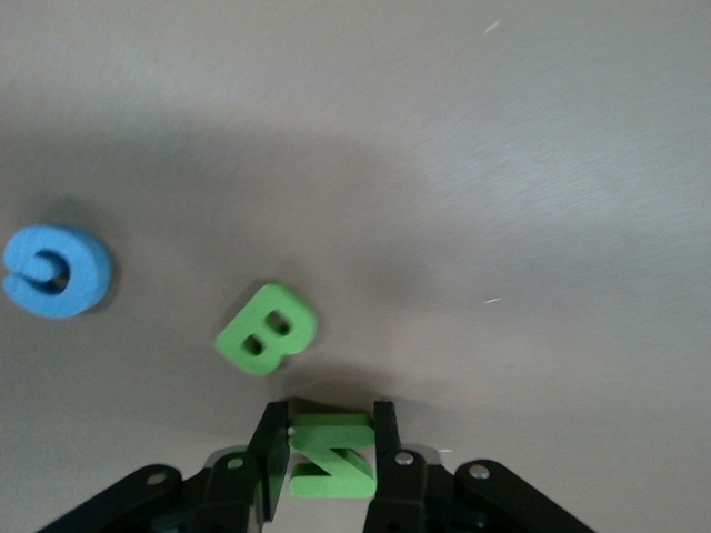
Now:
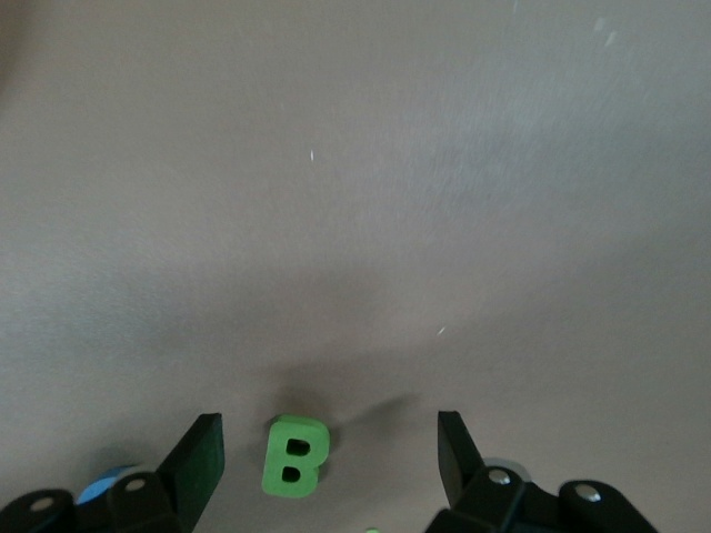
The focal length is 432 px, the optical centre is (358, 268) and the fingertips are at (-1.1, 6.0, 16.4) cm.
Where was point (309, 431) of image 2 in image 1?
[298, 315]
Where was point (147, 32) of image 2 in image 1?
out of view
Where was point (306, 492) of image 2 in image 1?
[257, 371]
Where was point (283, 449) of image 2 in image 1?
[262, 316]
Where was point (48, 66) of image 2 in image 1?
out of view
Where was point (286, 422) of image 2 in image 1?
[280, 292]
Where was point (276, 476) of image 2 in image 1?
[236, 338]
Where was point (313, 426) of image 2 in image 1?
[305, 314]
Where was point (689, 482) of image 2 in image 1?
out of view
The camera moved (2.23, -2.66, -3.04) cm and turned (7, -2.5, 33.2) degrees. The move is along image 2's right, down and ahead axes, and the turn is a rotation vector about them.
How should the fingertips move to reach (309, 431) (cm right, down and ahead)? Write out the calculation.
Same point in image 1: (298, 315)
Lens distortion: small
Corrected for the turn = (298, 315) rotated by (-7, 2.5, -33.2) degrees = (366, 387)
Disparity in x = 366 − 309 = 57 px
Pixels from centre = 366 − 358 = 8 px
Depth = (focal length × move right − pixels from centre × move ahead) ÷ disparity = (432 × 2.23 − 8 × (-3.04)) ÷ 57 = (963.36 − (-24.32)) ÷ 57 = 987.68 ÷ 57 = 17.3 cm
Right of the camera = (x − centre x) × depth ÷ focal length = (309 − 358) × 17.3 ÷ 432 = -2.0 cm
Down from the camera = (y − centre y) × depth ÷ focal length = (431 − 268) × 17.3 ÷ 432 = 6.5 cm
From the fingertips = (right, down, depth) − fingertips = (-2.0, 6.5, 17.3) − (-1.1, 6.0, 16.4) = (-0.9, 0.5, 0.9) cm
Between the fingers? maybe
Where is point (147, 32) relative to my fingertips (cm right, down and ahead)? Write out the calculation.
Same point in image 1: out of view, so can't triangulate
Depth ≈ 16.3 cm
Right of the camera ≈ -8.1 cm
Down from the camera ≈ -9.0 cm
From the fingertips = (right, down, depth) − fingertips = (-8.1, -9.0, 16.3) − (-1.1, 6.0, 16.4) = (-7.0, -15.0, -0.1) cm
Between the fingers? no
